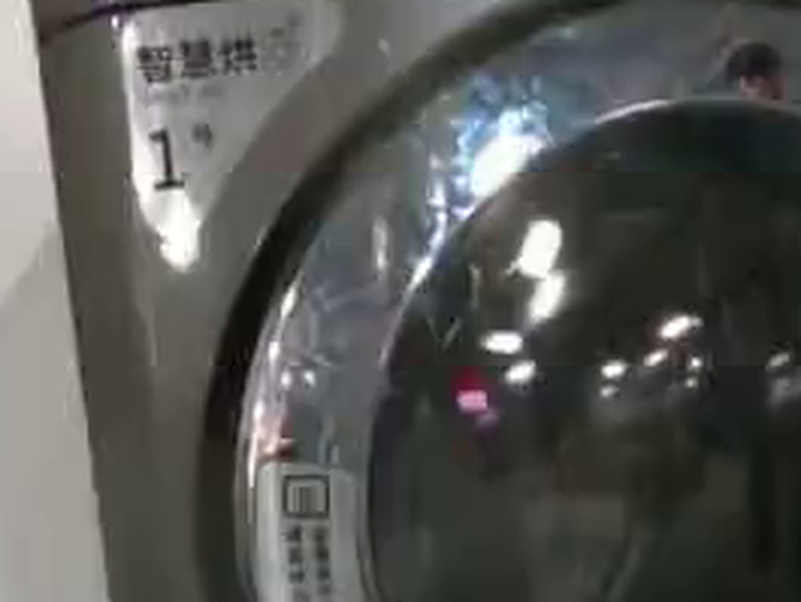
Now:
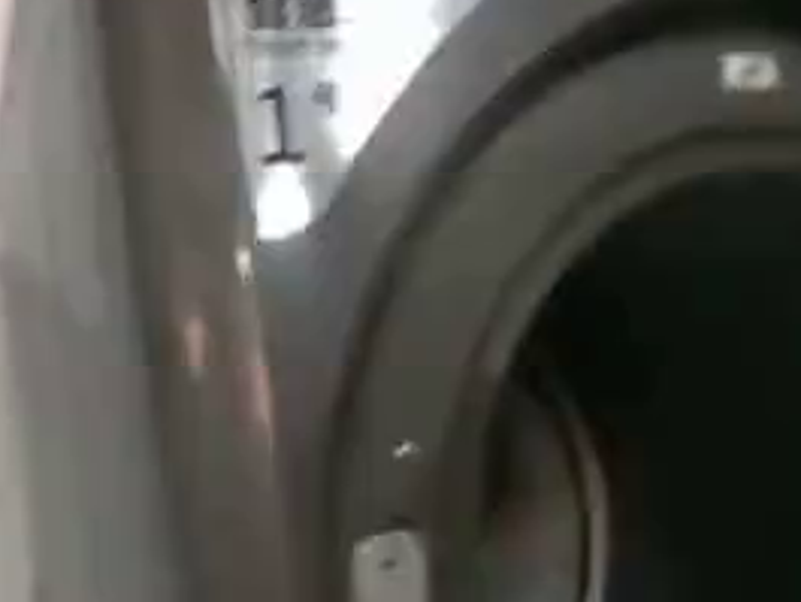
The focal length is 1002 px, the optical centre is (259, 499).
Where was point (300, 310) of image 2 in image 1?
[184, 309]
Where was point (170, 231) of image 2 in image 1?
[88, 246]
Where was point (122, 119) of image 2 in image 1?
[55, 158]
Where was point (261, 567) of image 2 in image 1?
[154, 501]
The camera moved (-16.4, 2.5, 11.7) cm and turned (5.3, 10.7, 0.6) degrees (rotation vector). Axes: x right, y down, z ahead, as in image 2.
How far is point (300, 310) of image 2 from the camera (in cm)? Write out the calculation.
Same point in image 1: (184, 309)
Lens distortion: small
Without the rotation = (184, 309) rotated by (-5.3, -10.7, -0.6) degrees = (-8, 401)
Disparity in x = -8 - 300 = -308 px
Pixels from centre = -8 - 259 = -267 px
Depth = (focal length * move right - pixels from centre * move ahead) / disparity = (1002 * (-16.4) - (-267) * 11.7) / (-308) = (-16432.8 - (-3123.9)) / (-308) = -13308.9 / (-308) = 43.2 cm
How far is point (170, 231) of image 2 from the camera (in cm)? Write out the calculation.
Same point in image 1: (88, 246)
Lens distortion: small
Without the rotation = (88, 246) rotated by (-5.3, -10.7, -0.6) degrees = (-110, 335)
Disparity in x = -110 - 170 = -280 px
Pixels from centre = -110 - 259 = -369 px
Depth = (focal length * move right - pixels from centre * move ahead) / disparity = (1002 * (-16.4) - (-369) * 11.7) / (-280) = (-16432.8 - (-4317.3)) / (-280) = -12115.5 / (-280) = 43.3 cm
